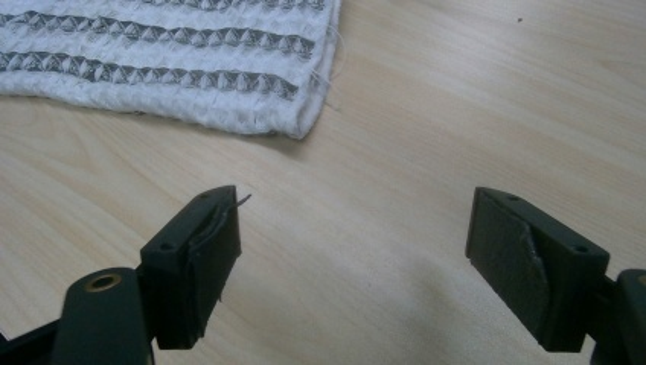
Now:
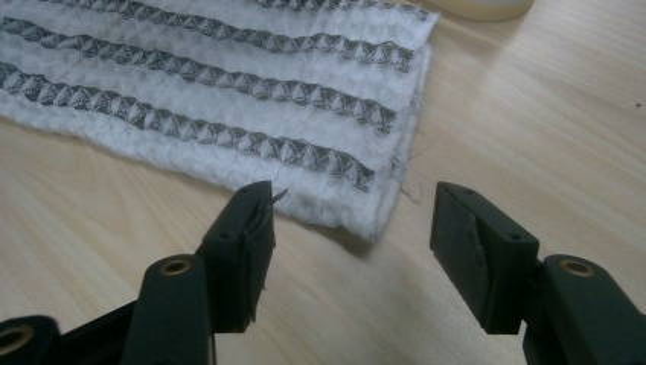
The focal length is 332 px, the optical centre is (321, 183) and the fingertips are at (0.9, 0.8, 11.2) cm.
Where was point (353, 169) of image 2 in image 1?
[279, 86]
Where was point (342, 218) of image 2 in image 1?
[271, 121]
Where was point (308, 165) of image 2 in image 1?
[241, 88]
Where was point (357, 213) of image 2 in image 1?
[281, 113]
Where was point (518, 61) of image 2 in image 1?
out of view
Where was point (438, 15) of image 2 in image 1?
out of view
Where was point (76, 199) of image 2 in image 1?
[38, 145]
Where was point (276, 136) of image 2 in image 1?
[213, 70]
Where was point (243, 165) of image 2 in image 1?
[184, 94]
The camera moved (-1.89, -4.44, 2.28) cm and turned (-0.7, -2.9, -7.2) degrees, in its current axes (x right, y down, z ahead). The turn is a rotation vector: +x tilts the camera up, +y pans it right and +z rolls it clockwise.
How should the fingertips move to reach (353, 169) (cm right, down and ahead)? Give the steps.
Same point in image 1: (279, 86)
Lens distortion: small
With the camera's turn undone = (279, 86) rotated by (0.7, 2.9, 7.2) degrees = (309, 79)
Shift in y = 79 − 169 = -90 px
Pixels from centre = 79 − 183 = -104 px
Depth = (focal length × move down − pixels from centre × move ahead) ÷ shift = (332 × (-4.44) − (-104) × 2.28) ÷ (-90) = (-1474.08 − (-237.12)) ÷ (-90) = -1236.96 ÷ (-90) = 13.7 cm
Right of the camera = (x − centre x) × depth ÷ focal length = (353 − 321) × 13.7 ÷ 332 = 1.3 cm
Down from the camera = (y − centre y) × depth ÷ focal length = (169 − 183) × 13.7 ÷ 332 = -0.6 cm
From the fingertips = (right, down, depth) − fingertips = (1.3, -0.6, 13.7) − (0.9, 0.8, 11.2) = (0.4, -1.4, 2.5) cm
Is that point where the fingertips would close? no
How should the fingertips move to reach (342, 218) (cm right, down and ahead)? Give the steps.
Same point in image 1: (271, 121)
Lens distortion: small
With the camera's turn undone = (271, 121) rotated by (0.7, 2.9, 7.2) degrees = (296, 112)
Shift in y = 112 − 218 = -106 px
Pixels from centre = 112 − 183 = -71 px
Depth = (focal length × move down − pixels from centre × move ahead) ÷ shift = (332 × (-4.44) − (-71) × 2.28) ÷ (-106) = (-1474.08 − (-161.88)) ÷ (-106) = -1312.2 ÷ (-106) = 12.4 cm
Right of the camera = (x − centre x) × depth ÷ focal length = (342 − 321) × 12.4 ÷ 332 = 0.8 cm
Down from the camera = (y − centre y) × depth ÷ focal length = (218 − 183) × 12.4 ÷ 332 = 1.3 cm
From the fingertips = (right, down, depth) − fingertips = (0.8, 1.3, 12.4) − (0.9, 0.8, 11.2) = (-0.1, 0.5, 1.2) cm
Is that point where the fingertips would close? maybe
